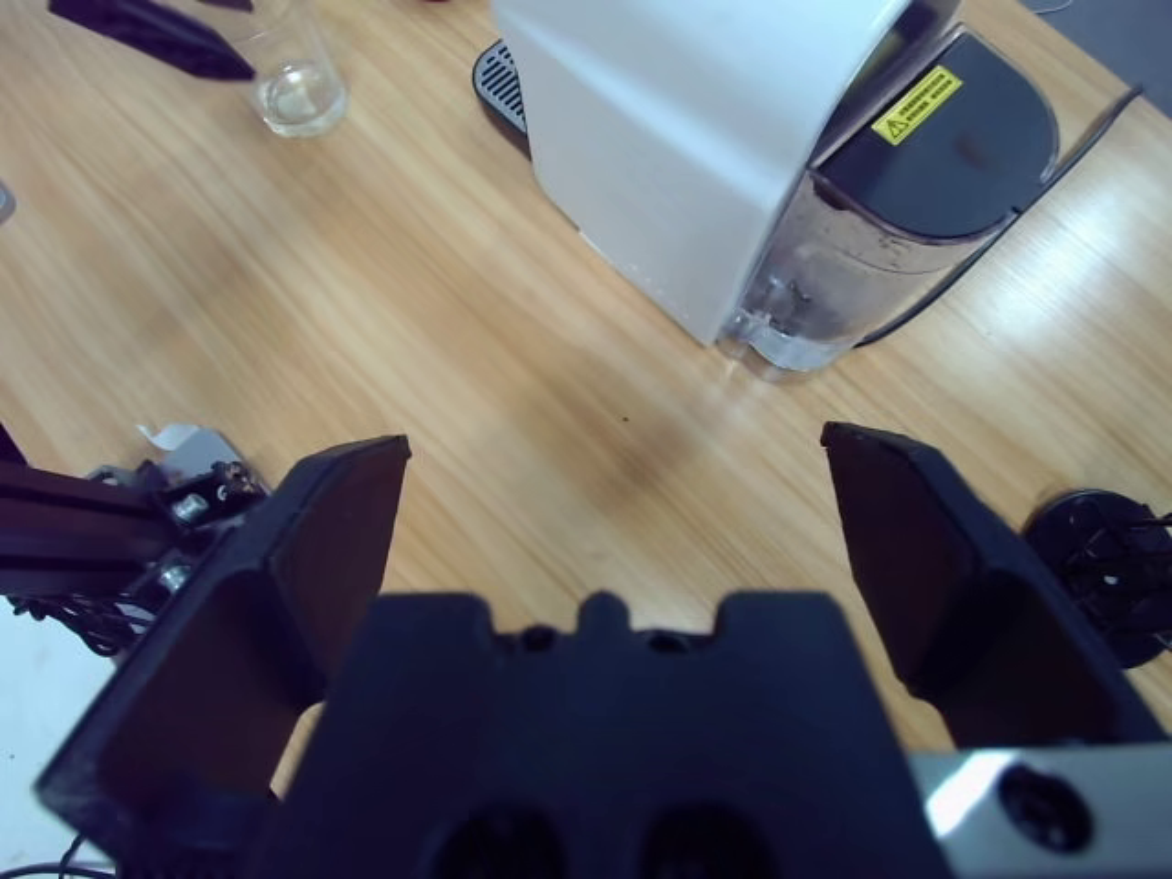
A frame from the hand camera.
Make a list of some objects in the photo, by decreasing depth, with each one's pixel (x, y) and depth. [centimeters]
1. clear glass cup: [830, 275]; 24.5 cm
2. white coffee machine: [784, 180]; 21.6 cm

